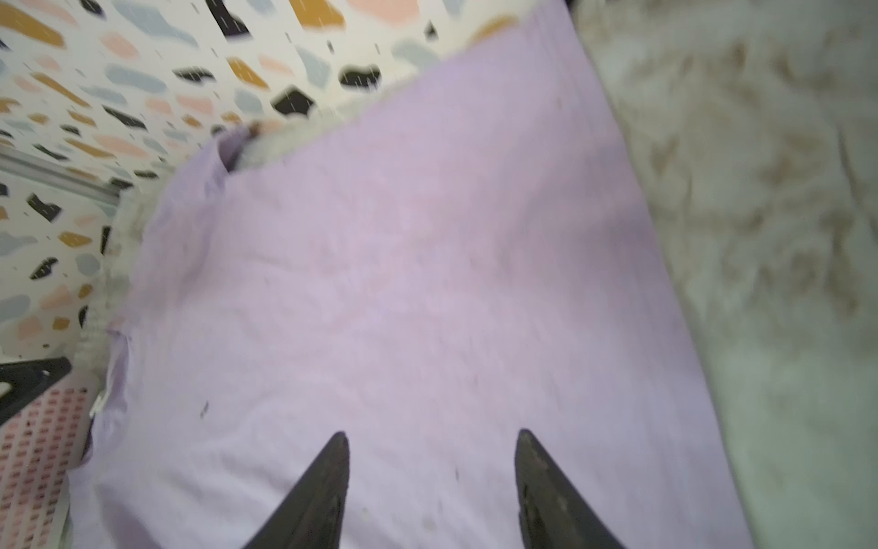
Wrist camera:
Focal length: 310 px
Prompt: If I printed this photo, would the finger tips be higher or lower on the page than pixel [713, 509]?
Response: In the photo, the finger tips appear higher than pixel [713, 509].

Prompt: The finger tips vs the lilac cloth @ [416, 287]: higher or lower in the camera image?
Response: In the camera image, the finger tips appear lower than the lilac cloth @ [416, 287].

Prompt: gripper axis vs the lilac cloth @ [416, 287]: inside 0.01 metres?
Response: No

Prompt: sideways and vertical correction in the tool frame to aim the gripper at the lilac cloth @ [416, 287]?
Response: Go 0.4 inches to the left and 1.0 inches down.

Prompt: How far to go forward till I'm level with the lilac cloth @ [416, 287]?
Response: 5.5 inches ahead.

